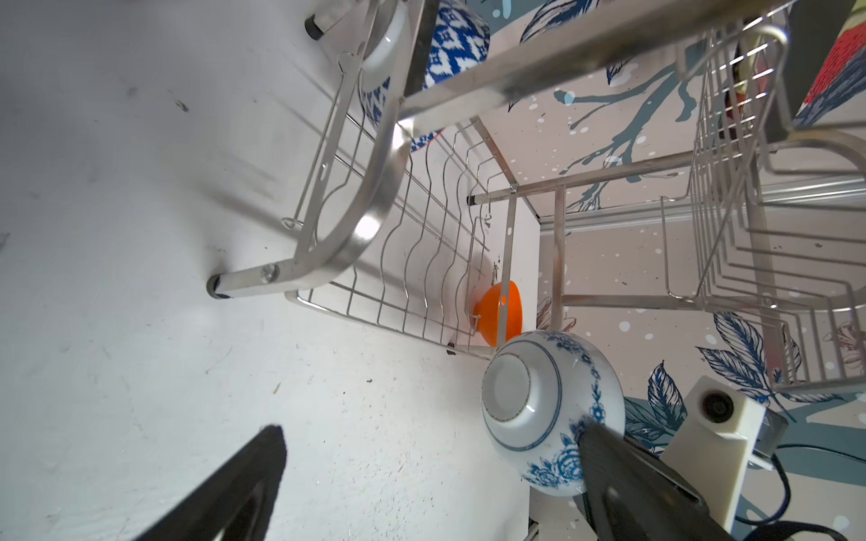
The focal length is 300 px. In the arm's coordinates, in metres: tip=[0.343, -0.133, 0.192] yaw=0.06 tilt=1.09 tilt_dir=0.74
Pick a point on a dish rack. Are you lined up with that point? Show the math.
Dish rack: at (425, 198)
Where the gripper would land, going straight down: (194, 373)
Error right in the picture ~ 0.238 m
Error up in the picture ~ 0.171 m
Picture right, in the arm's axes = (cos(yaw), sin(yaw)) = (cos(0.06), sin(0.06)) = (0.998, 0.060)
Picture up, in the arm's axes = (-sin(yaw), cos(yaw)) = (-0.060, 0.998)
Move = error right * picture right + error up * picture up = 0.238 * (0.998, 0.060) + 0.171 * (-0.060, 0.998) = (0.227, 0.185) m
New position = tip + move = (0.343, -0.133) + (0.227, 0.185) = (0.570, 0.052) m
Length of the move = sqrt(0.227**2 + 0.185**2) = 0.293 m
Lined up (within 0.02 m)? 0.293 >= 0.02, so no
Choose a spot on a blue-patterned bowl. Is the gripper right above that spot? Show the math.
Blue-patterned bowl: at (551, 387)
Where the gripper would land, going straight down: (194, 373)
Error right in the picture ~ 0.145 m
Error up in the picture ~ -0.015 m
Picture right, in the arm's axes = (cos(yaw), sin(yaw)) = (cos(0.06), sin(0.06)) = (0.998, 0.060)
Picture up, in the arm's axes = (-sin(yaw), cos(yaw)) = (-0.060, 0.998)
Move = error right * picture right + error up * picture up = 0.145 * (0.998, 0.060) + (-0.015) * (-0.060, 0.998) = (0.146, -0.006) m
New position = tip + move = (0.343, -0.133) + (0.146, -0.006) = (0.489, -0.139) m
Length of the move = sqrt(0.146**2 + (-0.006)**2) = 0.146 m
Lined up (within 0.02 m)? 0.146 >= 0.02, so no
